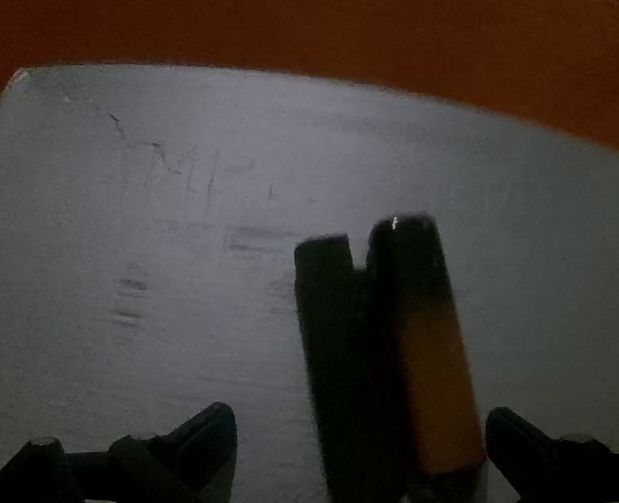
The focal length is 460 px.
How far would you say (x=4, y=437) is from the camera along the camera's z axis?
14.5 centimetres

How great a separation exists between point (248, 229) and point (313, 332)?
0.059 metres

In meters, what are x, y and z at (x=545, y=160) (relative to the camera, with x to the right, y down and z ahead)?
(0.124, -0.052, 0.220)

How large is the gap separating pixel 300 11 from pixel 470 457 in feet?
0.896

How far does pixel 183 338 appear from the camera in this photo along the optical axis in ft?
0.549

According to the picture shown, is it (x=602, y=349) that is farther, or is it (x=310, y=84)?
(x=310, y=84)

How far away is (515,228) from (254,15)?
206 mm

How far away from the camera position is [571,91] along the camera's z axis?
274 millimetres

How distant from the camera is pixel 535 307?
18.7cm

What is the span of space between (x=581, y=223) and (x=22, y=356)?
26.8 cm

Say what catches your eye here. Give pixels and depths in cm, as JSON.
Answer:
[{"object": "orange-and-black marker", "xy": [428, 346], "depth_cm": 13.8}]

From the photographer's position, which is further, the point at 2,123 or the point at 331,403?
the point at 2,123

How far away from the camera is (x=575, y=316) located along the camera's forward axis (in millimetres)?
187

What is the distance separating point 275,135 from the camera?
0.208m

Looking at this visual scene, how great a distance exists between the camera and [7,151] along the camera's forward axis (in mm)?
197

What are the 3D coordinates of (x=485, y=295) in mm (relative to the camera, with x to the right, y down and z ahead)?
(75, 18, 186)

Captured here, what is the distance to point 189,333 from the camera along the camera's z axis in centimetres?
16.9

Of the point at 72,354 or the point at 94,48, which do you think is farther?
the point at 94,48
